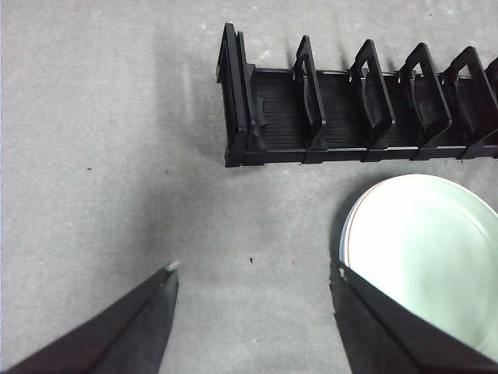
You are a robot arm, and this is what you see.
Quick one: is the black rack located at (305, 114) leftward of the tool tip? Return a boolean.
false

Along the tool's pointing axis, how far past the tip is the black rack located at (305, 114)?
11.5 inches forward.

